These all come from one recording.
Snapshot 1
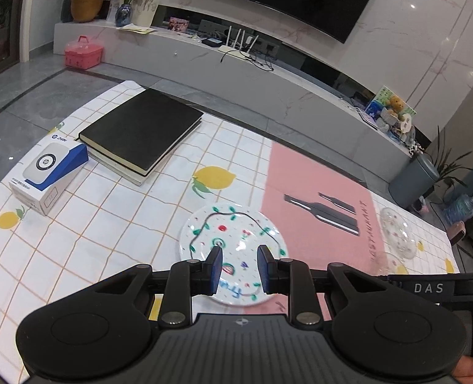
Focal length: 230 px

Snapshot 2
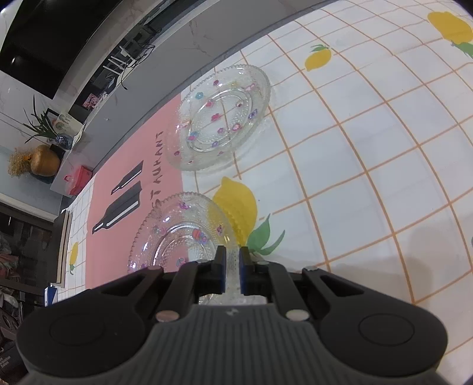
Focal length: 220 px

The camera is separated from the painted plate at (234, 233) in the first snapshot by thirty-one centimetres.
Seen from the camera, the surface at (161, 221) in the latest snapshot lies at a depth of twenty-one centimetres.
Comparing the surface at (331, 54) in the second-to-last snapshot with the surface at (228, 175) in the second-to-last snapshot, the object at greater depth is the surface at (331, 54) in the second-to-last snapshot.
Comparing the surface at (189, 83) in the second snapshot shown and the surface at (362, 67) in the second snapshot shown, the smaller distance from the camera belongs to the surface at (362, 67) in the second snapshot shown.
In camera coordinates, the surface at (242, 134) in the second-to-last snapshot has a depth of forty-eight centimetres.
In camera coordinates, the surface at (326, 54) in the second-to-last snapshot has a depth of one hundred twenty-eight centimetres.
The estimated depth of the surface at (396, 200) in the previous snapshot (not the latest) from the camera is one hundred forty-two centimetres.
